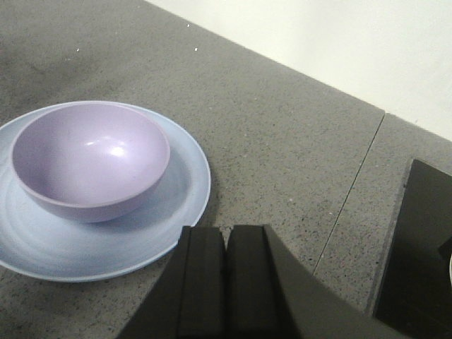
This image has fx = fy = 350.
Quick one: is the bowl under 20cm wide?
Yep.
